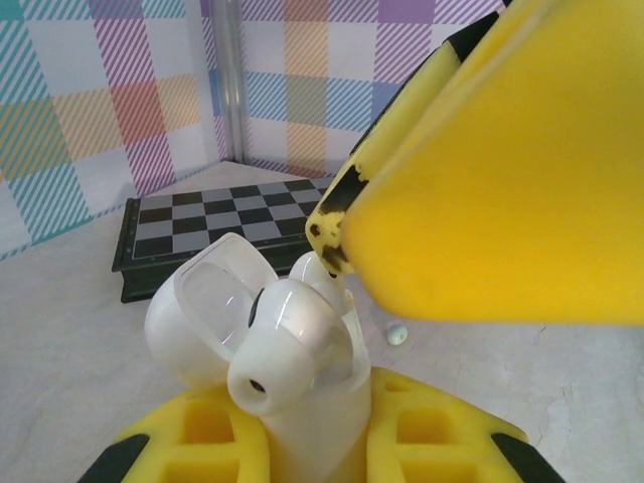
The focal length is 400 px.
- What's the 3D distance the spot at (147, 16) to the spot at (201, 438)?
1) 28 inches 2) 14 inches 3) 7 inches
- 1)
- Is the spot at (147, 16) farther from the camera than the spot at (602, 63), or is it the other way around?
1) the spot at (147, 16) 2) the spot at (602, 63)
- 1)
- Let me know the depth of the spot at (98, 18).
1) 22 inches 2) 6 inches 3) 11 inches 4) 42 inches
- 1)
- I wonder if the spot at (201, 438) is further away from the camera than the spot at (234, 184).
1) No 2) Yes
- 1)
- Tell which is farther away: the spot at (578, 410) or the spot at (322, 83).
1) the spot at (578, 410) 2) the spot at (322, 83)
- 2)
